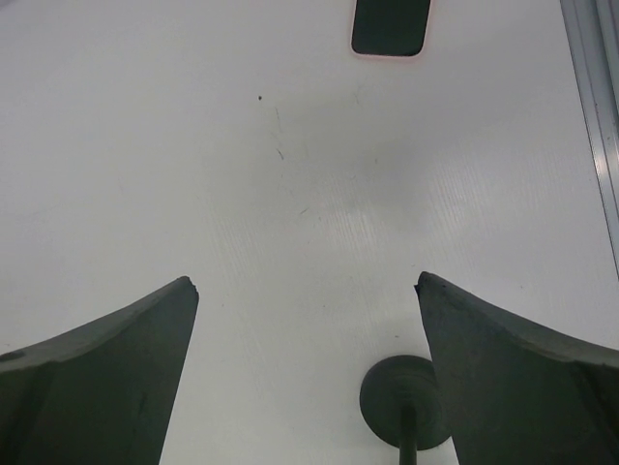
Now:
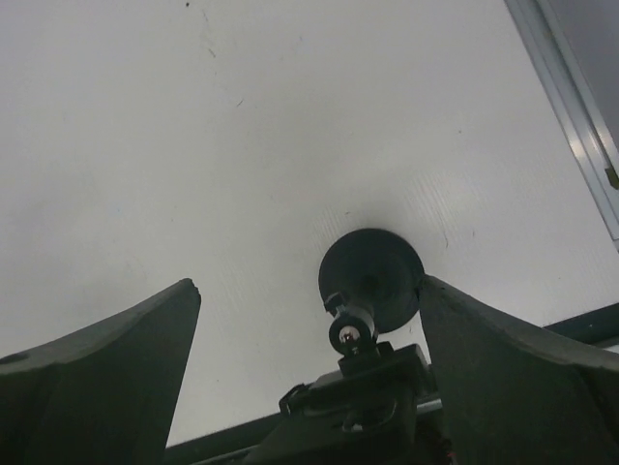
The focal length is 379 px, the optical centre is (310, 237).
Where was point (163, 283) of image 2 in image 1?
[209, 358]
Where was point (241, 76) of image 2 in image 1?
[308, 184]
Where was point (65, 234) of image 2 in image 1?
[115, 295]
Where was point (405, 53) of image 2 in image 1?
[481, 200]
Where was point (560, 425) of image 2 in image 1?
on the gripper
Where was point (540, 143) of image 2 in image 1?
[596, 314]
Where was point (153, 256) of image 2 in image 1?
[201, 333]
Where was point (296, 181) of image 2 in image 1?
[350, 297]
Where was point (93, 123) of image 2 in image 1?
[150, 197]
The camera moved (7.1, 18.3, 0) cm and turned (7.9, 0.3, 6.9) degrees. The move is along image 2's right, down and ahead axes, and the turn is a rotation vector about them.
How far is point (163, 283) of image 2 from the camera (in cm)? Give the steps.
Match in image 1: (209, 358)
Lens distortion: small
Without the rotation = (209, 358) rotated by (-7.9, -0.3, -6.9) degrees = (220, 431)
Parallax in y = 431 - 283 = 148 px
Pixels from centre = 431 - 237 = 194 px
Depth = (focal length * move down - pixels from centre * move ahead) / parallax = (379 * 18.3 - 194 * 0) / 148 = (6935.7 - 0) / 148 = 6935.7 / 148 = 46.9 cm
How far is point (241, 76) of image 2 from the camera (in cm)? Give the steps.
Match in image 1: (308, 184)
Lens distortion: small
Without the rotation = (308, 184) rotated by (-7.9, -0.3, -6.9) degrees = (303, 237)
Parallax in y = 237 - 76 = 161 px
Pixels from centre = 237 - 237 = 0 px
Depth = (focal length * move down - pixels from centre * move ahead) / parallax = (379 * 18.3 - 0 * 0) / 161 = (6935.7 - 0) / 161 = 6935.7 / 161 = 43.1 cm
